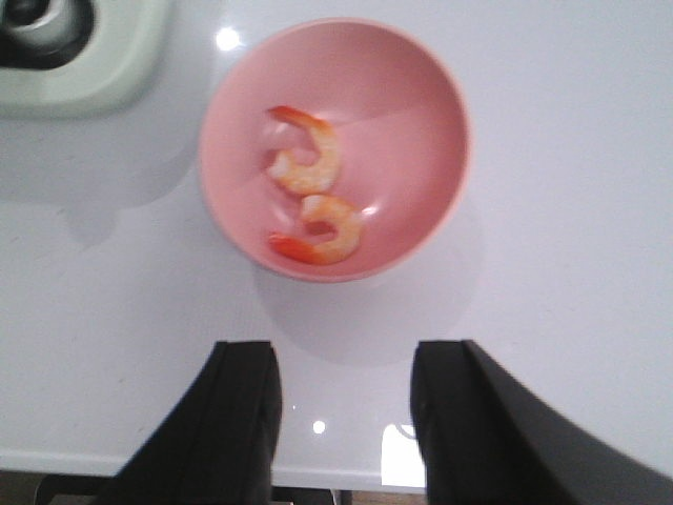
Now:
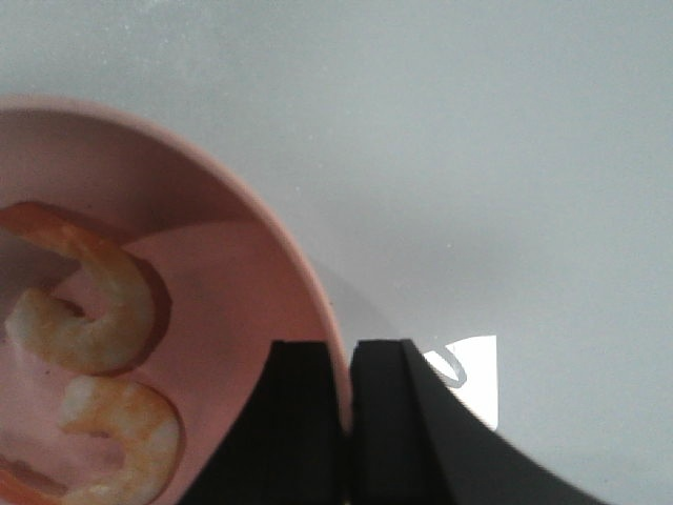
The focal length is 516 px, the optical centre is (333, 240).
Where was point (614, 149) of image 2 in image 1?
[594, 92]
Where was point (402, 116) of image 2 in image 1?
[484, 61]
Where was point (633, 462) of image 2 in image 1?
[598, 262]
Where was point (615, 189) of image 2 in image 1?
[594, 112]
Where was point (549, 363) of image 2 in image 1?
[552, 198]
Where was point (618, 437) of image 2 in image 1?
[590, 246]
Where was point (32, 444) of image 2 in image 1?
[274, 181]
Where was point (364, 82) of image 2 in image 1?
[466, 43]
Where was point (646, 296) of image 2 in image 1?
[609, 169]
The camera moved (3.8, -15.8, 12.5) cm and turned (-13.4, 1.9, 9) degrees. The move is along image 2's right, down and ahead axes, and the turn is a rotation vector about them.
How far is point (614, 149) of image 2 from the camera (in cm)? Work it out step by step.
Match in image 1: (594, 92)
Lens distortion: small
With the camera's turn undone = (594, 92) rotated by (13.4, -1.9, -9) degrees = (562, -90)
Shift in y = -90 - 149 = -239 px
Pixels from centre = -90 - 240 = -330 px
Depth = (focal length × move down - pixels from centre × move ahead) / shift = (516 × (-15.8) - (-330) × 12.5) / (-239) = (-8152.8 - (-4125)) / (-239) = -4027.8 / (-239) = 16.9 cm
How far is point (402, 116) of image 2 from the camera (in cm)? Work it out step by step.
Match in image 1: (484, 61)
Lens distortion: small
With the camera's turn undone = (484, 61) rotated by (13.4, -1.9, -9) degrees = (440, -110)
Shift in y = -110 - 116 = -226 px
Pixels from centre = -110 - 240 = -350 px
Depth = (focal length × move down - pixels from centre × move ahead) / shift = (516 × (-15.8) - (-350) × 12.5) / (-226) = (-8152.8 - (-4375)) / (-226) = -3777.8 / (-226) = 16.7 cm
